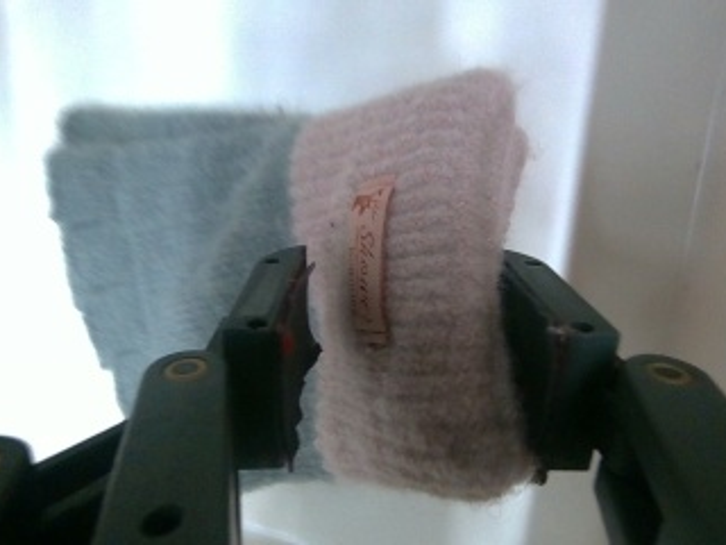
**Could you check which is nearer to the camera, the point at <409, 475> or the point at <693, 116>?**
the point at <409, 475>

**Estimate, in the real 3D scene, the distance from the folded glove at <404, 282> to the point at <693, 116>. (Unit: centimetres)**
8.6 centimeters

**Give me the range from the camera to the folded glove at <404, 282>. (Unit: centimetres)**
8.7 centimeters

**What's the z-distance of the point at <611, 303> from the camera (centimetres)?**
13.0 centimeters

